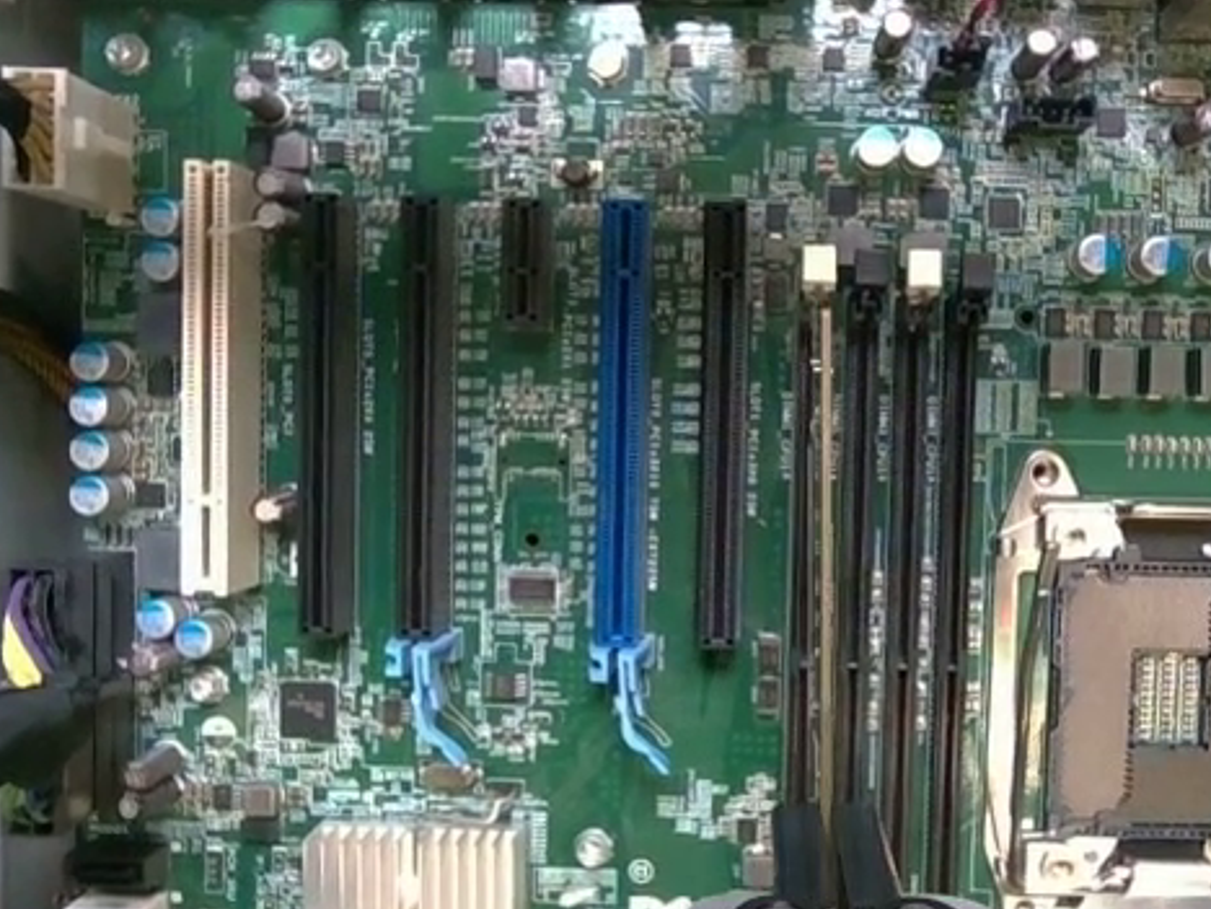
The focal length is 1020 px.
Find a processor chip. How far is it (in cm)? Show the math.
Pixel: (1170, 653)
Edge pixels: (1163, 838), (1177, 566)
Span in the image = sqrt((1177 - 1163)^2 + (838 - 566)^2) = 272 px
Actual span ≈ 5.8 cm
Depth = focal length * actual span / span in the image = 1020 * 5.8 / 272 = 21.8 cm
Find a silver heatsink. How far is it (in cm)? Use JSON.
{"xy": [410, 899], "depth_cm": 21.2}
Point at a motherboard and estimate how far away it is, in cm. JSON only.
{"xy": [645, 426], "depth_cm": 21.3}
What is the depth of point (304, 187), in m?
0.210
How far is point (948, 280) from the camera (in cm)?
21.2
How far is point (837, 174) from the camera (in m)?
0.214
